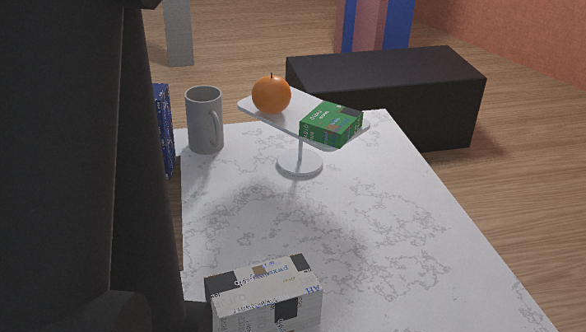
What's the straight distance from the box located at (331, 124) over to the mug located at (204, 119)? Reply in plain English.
They're about 10.0 inches apart.
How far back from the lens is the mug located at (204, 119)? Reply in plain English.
40.0 inches from the camera.
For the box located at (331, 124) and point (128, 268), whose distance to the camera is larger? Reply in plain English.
My answer is the box located at (331, 124).
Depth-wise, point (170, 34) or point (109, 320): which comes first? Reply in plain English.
Point (109, 320).
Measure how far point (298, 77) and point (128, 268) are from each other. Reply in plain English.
Around 68.8 inches, point to point.
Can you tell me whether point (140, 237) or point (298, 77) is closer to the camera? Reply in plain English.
Looks like point (140, 237).
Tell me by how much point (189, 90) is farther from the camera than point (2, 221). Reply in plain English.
About 31.9 inches.
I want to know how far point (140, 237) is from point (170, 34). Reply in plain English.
About 99.5 inches, straight-line.
